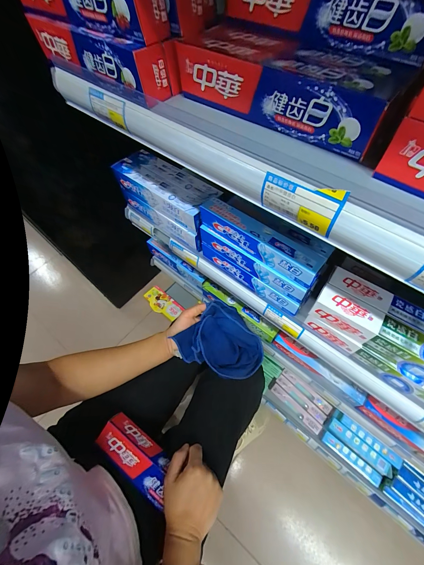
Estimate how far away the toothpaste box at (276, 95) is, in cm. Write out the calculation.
Opposite edges: (174, 41), (383, 117)
Actual size ≈ 20.9 cm
Size in pixels = √((383 - 174)² + (117 - 41)²) = 222 px
Focal length ≈ 240 px
Depth = focal length · actual size / size in pixels = 240 · 20.9 / 222 = 22.6 cm
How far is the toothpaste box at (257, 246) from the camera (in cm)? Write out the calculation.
Opposite edges: (199, 210), (320, 270)
Actual size ≈ 20.0 cm
Size in pixels = √((320 - 199)² + (270 - 210)²) = 135 px
Depth = focal length · actual size / size in pixels = 240 · 20.0 / 135 = 35.6 cm
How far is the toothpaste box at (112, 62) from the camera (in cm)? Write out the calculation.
Opposite edges: (37, 41), (177, 72)
Actual size ≈ 16.7 cm
Size in pixels = √((177 - 37)² + (72 - 41)²) = 143 px
Depth = focal length · actual size / size in pixels = 240 · 16.7 / 143 = 28.0 cm
